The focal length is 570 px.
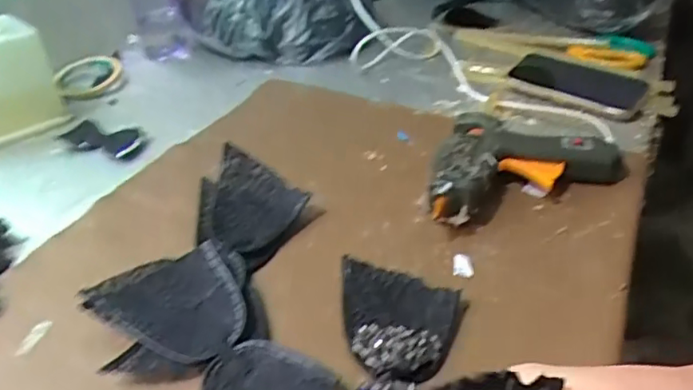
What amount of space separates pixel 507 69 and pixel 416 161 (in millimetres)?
264

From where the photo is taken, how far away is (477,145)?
527 millimetres

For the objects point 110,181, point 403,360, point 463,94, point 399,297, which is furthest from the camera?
point 463,94

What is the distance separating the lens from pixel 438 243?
495 mm

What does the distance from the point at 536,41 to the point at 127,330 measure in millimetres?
653

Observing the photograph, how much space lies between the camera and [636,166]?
559mm

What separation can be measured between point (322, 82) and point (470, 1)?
0.967 feet

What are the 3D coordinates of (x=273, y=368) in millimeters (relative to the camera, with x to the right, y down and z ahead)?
(-48, 115, 379)

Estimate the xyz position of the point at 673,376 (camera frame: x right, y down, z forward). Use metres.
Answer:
(0.134, 0.074, 0.236)

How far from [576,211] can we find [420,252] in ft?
0.500

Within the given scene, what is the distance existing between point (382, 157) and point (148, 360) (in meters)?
0.324

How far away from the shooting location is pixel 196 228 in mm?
508

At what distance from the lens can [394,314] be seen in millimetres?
426

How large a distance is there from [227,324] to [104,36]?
646mm

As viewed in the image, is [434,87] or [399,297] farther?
[434,87]

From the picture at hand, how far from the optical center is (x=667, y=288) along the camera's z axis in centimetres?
117.9

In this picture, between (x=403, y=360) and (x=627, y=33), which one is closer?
(x=403, y=360)

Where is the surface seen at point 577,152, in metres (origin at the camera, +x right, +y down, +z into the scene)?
(0.219, -0.040, 0.547)

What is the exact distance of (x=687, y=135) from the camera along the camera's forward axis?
4.603ft

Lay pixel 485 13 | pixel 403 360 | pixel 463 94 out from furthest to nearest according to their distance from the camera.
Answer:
pixel 485 13, pixel 463 94, pixel 403 360

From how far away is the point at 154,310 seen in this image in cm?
41.5

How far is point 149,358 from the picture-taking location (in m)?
0.390

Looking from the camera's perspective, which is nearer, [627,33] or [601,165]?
[601,165]
